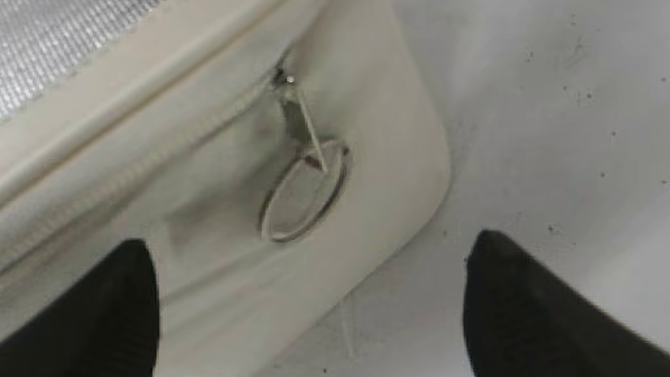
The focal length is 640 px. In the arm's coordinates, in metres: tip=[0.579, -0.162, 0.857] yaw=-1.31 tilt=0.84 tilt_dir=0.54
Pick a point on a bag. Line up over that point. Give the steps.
Bag: pixel (168, 65)
Going straight down, the gripper lands at: (393, 335)
Offset right in the image ≈ -0.017 m
Offset up in the image ≈ 0.036 m
Image right, in the arm's axes = (cos(yaw), sin(yaw)) = (cos(-1.31), sin(-1.31)) = (0.258, -0.966)
Image up, in the arm's axes = (-sin(yaw), cos(yaw)) = (0.966, 0.258)
Move = offset right × image right + offset up × image up = -0.017 × (0.258, -0.966) + 0.036 × (0.966, 0.258) = (0.030, 0.026) m
New position = tip + move = (0.579, -0.162) + (0.030, 0.026) = (0.609, -0.136) m
Length of the move = √(0.030² + 0.026²) = 0.040 m
Lined up before moving (within 0.02 m)? 0.040 ≥ 0.02, so no
